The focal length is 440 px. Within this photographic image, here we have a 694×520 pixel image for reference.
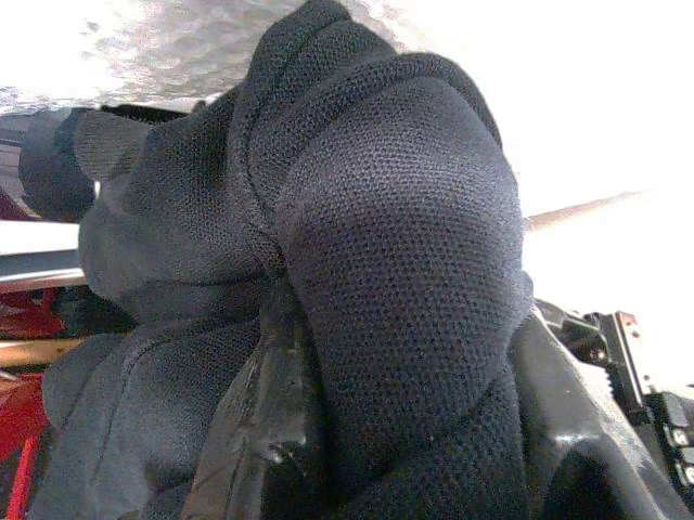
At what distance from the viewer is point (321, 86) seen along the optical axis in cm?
7.0

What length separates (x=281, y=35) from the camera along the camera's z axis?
8.0 cm

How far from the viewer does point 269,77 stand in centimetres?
7.8

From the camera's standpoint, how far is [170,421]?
4.02 inches

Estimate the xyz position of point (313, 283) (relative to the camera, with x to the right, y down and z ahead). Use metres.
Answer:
(-0.005, 0.003, 0.063)

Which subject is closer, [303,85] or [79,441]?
[303,85]

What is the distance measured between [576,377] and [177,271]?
3.54 inches

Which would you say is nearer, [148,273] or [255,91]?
[255,91]

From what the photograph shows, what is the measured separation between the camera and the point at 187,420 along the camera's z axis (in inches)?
3.98

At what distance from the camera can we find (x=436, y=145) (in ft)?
0.200

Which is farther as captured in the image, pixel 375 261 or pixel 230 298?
pixel 230 298

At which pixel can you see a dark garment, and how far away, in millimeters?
(369, 281), 57 millimeters

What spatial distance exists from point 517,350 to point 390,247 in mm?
26

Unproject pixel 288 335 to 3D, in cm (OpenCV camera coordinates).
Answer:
(-1.0, 1.2, 6.8)

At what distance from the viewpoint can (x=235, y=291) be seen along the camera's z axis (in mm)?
107

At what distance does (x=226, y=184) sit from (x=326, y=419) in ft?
0.183

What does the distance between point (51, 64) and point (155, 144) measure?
5.6 cm

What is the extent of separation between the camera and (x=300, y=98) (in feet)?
0.244
